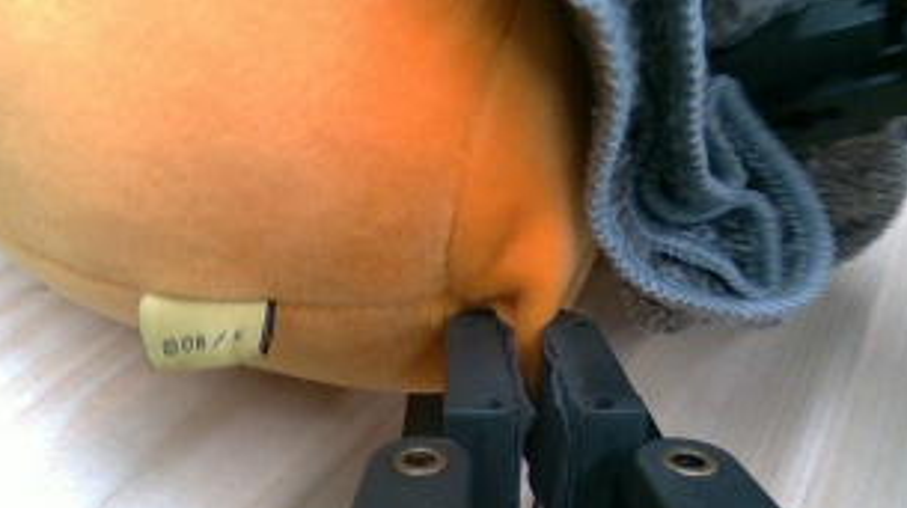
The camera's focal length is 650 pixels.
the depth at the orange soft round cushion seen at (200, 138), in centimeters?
8.7 cm
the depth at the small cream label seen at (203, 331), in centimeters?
9.9 cm
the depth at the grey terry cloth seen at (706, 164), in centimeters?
11.0 cm
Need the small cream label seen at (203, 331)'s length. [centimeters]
1.9 cm
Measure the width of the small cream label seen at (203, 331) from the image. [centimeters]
1.1 cm
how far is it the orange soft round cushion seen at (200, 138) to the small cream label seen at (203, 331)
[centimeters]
2.9 cm
